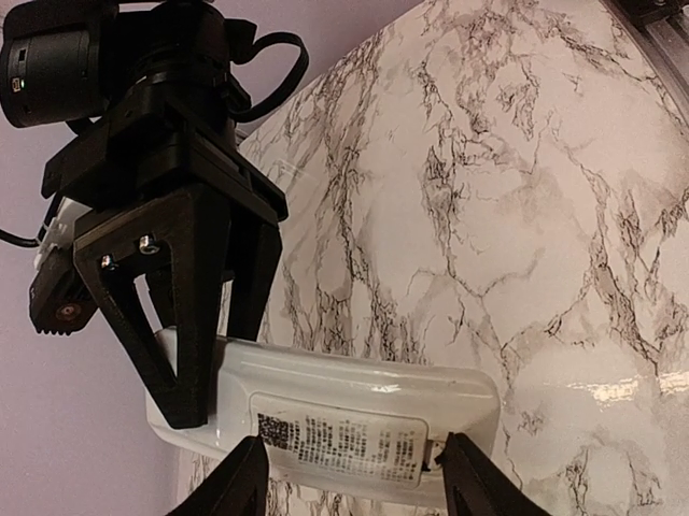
Query: Give me the range from the camera to pixel (x=537, y=240).
Result: Pixel (x=537, y=240) sits 22.4 cm from the camera.
Query: Give me the range from the camera to pixel (x=241, y=415).
Result: Pixel (x=241, y=415) sits 11.0 cm from the camera.
Query: Give me the range from the camera to pixel (x=533, y=101).
Result: Pixel (x=533, y=101) sits 25.5 cm from the camera.
Query: Give me the range from the camera to pixel (x=532, y=80).
Result: Pixel (x=532, y=80) sits 26.2 cm from the camera.
Query: Give me the range from the camera to pixel (x=222, y=141).
Result: Pixel (x=222, y=141) sits 12.7 cm from the camera.
